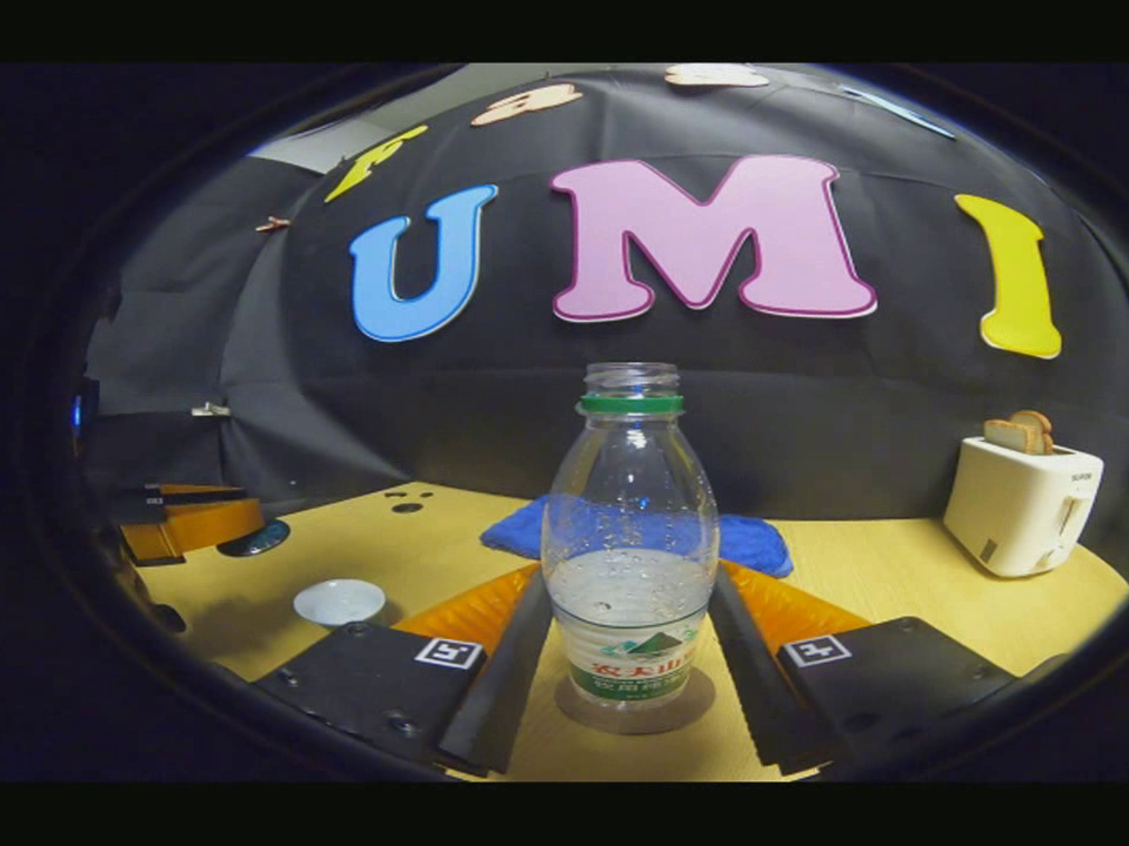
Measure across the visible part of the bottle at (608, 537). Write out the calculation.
Physical size: about 6.0 cm
Opposite edges: (542, 537), (719, 537)
Size in pixels = 719 - 542 = 177 px
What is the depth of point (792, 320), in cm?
45.8
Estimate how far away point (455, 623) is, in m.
0.100
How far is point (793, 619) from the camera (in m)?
0.100
